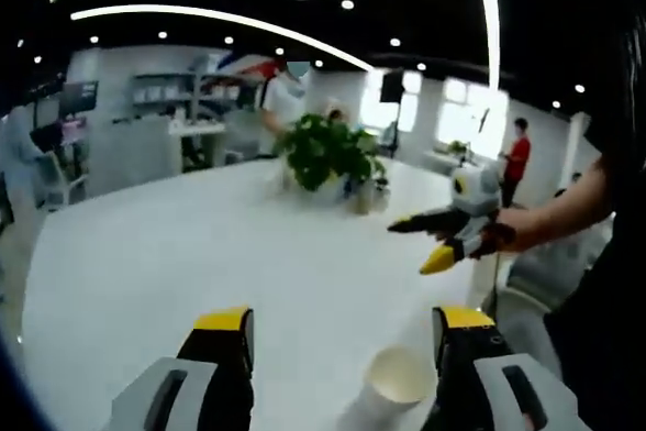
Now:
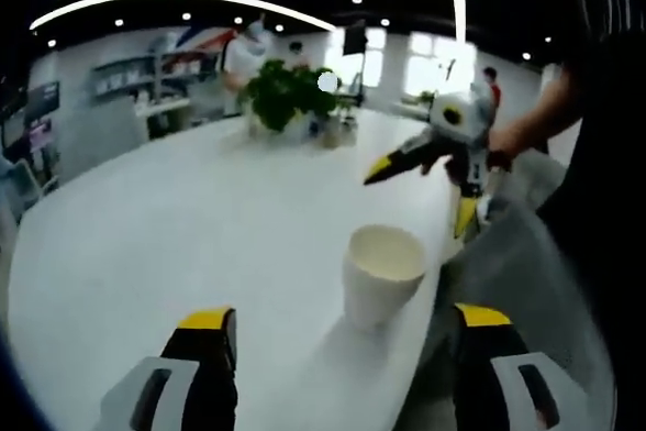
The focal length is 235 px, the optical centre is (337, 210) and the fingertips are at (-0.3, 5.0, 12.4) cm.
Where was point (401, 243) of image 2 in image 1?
[412, 368]
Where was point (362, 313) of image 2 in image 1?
[373, 405]
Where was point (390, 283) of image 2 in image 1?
[395, 402]
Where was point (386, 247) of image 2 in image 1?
[400, 372]
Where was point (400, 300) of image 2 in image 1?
[403, 409]
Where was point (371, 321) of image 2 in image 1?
[378, 416]
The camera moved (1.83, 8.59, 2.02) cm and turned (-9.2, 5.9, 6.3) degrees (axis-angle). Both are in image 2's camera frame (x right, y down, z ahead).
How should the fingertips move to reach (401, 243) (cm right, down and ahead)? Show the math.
Same point in image 1: (412, 368)
Lens distortion: too large to triangulate
Estimated depth ≈ 20.2 cm
Right of the camera ≈ 5.7 cm
Down from the camera ≈ 3.0 cm
Offset = (right, down, depth) - fingertips = (5.7, 3.0, 20.2) - (-0.3, 5.0, 12.4) = (6.0, -2.0, 7.8) cm
If I closed now, would that point be between the fingertips? no
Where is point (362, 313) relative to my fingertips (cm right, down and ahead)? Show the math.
Same point in image 1: (373, 405)
Lens distortion: too large to triangulate
Estimated depth ≈ 20.7 cm
Right of the camera ≈ 2.3 cm
Down from the camera ≈ 9.9 cm
Offset = (right, down, depth) - fingertips = (2.3, 9.9, 20.7) - (-0.3, 5.0, 12.4) = (2.6, 4.9, 8.3) cm
If I closed now, would that point be between the fingertips? no
